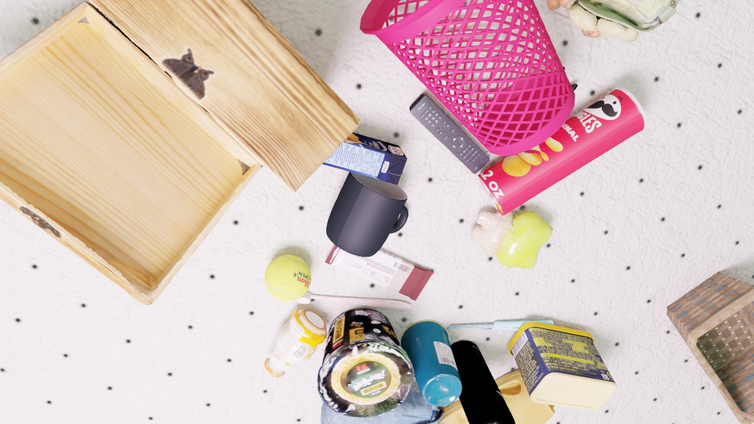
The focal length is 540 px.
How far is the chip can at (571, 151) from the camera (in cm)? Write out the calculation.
Opposite edges: (490, 195), (638, 103)
Real span across the line of sight ≈ 23.8 cm
Apparent span = √((638 - 490)² + (195 - 103)²) = 174 px
Depth = focal length · real span / apparent span = 540 · 23.8 / 174 = 73.9 cm
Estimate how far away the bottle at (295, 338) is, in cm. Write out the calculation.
Opposite edges: (319, 314), (269, 372)
Real span across the line of sight ≈ 11.5 cm
Apparent span = √((319 - 269)² + (372 - 314)²) = 77 px
Depth = focal length · real span / apparent span = 540 · 11.5 / 77 = 80.6 cm
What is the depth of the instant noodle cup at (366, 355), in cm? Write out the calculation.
Opposite edges: (366, 307), (366, 417)
Real span across the line of sight ≈ 16.3 cm
Apparent span = 417 - 307 = 110 px
Depth = focal length · real span / apparent span = 540 · 16.3 / 110 = 80.0 cm
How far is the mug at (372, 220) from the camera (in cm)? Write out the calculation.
Opposite edges: (384, 181), (350, 253)
Real span across the line of sight ≈ 10.9 cm
Apparent span = √((384 - 350)² + (253 - 181)²) = 80 px
Depth = focal length · real span / apparent span = 540 · 10.9 / 80 = 73.6 cm
